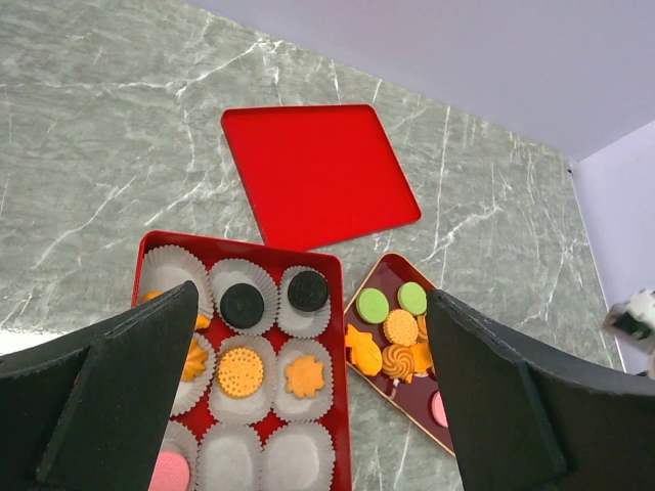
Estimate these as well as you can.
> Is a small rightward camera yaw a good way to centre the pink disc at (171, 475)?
no
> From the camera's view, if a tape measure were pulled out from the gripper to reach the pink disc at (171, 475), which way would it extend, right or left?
left
